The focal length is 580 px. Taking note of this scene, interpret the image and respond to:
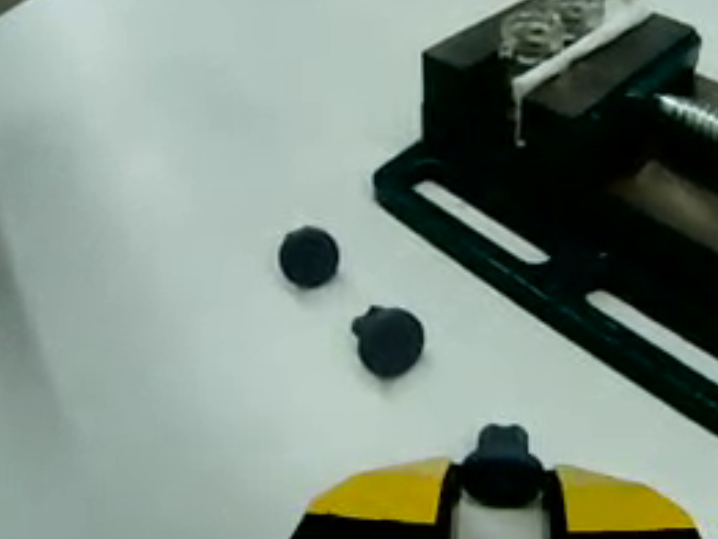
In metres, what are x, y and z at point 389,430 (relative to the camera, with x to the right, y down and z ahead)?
(0.006, 0.040, 0.143)

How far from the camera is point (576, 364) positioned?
14.3 cm

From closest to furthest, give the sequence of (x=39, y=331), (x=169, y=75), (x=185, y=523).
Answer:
(x=185, y=523), (x=39, y=331), (x=169, y=75)

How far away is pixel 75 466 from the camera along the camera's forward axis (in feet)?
0.492

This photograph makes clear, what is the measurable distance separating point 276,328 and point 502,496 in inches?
3.12

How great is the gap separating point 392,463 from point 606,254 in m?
0.083

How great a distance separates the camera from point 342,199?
20.0cm

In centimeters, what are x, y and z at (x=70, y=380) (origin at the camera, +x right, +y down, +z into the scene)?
(-9.4, 3.8, 16.9)

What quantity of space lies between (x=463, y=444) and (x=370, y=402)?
0.087ft

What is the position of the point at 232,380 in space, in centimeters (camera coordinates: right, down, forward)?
(-3.6, 3.2, 16.1)

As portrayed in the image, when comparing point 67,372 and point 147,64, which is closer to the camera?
point 67,372

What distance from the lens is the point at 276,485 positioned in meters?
0.139

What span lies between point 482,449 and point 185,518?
0.251 feet

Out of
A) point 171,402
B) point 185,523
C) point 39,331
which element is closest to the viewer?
point 185,523

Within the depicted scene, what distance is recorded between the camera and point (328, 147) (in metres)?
0.220

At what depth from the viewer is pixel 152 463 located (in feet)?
0.484

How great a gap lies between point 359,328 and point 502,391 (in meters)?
0.040

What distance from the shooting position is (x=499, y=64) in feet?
0.548

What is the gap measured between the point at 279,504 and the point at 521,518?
57 mm

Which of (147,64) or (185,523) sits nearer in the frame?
(185,523)

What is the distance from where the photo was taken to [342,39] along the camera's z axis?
0.908 feet

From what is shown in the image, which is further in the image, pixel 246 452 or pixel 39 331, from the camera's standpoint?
pixel 39 331

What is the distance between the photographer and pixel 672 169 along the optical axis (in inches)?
5.92
